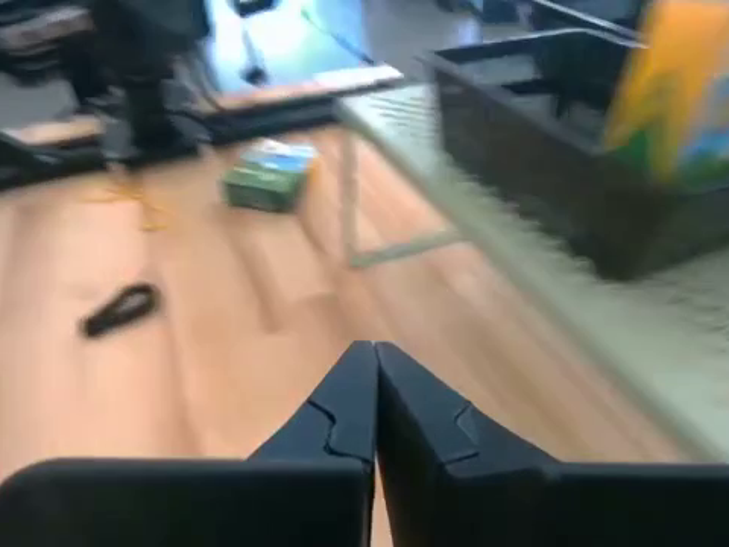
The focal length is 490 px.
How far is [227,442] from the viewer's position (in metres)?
0.313

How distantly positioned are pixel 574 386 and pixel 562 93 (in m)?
0.195

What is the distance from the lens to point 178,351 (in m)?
0.369

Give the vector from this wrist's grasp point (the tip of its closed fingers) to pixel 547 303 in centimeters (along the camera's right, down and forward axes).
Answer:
(6.7, -0.8, 8.8)

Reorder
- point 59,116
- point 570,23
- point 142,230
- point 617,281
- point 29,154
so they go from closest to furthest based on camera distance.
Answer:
point 617,281, point 570,23, point 142,230, point 29,154, point 59,116

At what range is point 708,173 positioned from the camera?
0.183 meters

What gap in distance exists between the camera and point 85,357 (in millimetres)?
363

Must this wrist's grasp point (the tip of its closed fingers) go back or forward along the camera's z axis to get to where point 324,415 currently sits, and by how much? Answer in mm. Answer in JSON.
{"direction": "back", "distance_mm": 39}

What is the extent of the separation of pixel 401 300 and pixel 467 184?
6.80 inches

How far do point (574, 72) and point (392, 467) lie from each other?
283mm

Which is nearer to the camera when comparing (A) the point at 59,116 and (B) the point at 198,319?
(B) the point at 198,319

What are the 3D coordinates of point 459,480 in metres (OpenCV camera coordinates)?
(0.010, 0.023, 0.055)

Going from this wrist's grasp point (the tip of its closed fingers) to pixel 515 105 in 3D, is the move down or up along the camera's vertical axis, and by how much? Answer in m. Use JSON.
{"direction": "up", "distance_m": 0.088}

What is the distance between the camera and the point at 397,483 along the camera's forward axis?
81mm

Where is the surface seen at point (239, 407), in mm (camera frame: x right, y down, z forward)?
(-86, 92, 333)

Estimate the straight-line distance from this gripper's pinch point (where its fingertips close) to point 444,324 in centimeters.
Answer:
29.2

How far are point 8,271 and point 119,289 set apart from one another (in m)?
0.120

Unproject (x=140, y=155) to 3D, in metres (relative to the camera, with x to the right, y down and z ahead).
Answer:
(-0.270, -0.142, 0.577)

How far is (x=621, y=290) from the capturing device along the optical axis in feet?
0.651

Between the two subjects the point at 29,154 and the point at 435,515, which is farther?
the point at 29,154

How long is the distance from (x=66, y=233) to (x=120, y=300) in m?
0.152

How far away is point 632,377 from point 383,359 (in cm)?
11.5

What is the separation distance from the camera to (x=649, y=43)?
16.2cm

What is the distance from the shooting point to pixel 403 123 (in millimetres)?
317

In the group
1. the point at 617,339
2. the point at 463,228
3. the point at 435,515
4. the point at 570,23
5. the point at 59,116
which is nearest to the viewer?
the point at 435,515

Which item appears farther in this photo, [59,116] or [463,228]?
[59,116]

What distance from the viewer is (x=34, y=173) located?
55.1 cm
